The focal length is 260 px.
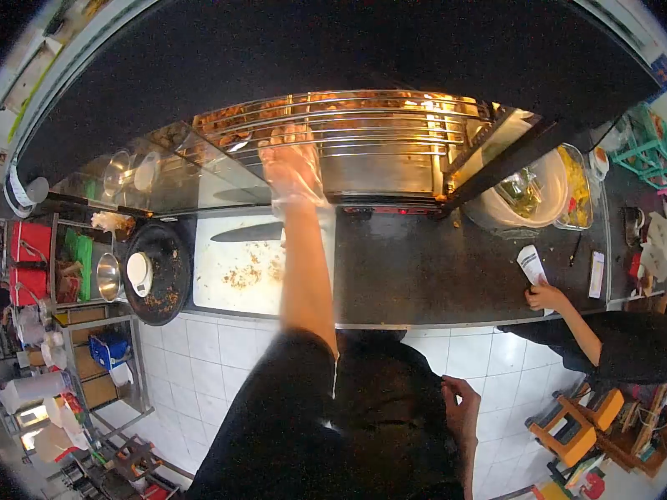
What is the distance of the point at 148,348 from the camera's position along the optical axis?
1593 mm

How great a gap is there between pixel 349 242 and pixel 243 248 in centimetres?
29.8

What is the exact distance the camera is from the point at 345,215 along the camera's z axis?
677mm

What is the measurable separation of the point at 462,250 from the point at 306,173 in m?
0.470

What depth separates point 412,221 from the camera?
652mm

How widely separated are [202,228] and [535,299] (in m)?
1.019

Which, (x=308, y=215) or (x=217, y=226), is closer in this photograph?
(x=308, y=215)

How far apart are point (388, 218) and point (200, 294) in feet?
1.957

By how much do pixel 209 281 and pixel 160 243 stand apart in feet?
0.818

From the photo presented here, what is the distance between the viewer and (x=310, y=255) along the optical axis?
1.232ft

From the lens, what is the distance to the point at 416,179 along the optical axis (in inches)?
21.37

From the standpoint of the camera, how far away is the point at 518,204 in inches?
20.08

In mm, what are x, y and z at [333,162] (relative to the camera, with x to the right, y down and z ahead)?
(-1, -210, 593)

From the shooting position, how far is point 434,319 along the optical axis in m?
0.635

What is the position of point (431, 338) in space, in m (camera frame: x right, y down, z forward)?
(0.557, 0.507, 1.324)

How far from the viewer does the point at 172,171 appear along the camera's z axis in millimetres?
677

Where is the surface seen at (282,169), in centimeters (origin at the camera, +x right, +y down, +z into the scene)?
(-8.5, -13.2, 40.2)

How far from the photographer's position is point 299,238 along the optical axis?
1.250 feet

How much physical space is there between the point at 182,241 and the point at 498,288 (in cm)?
97.3
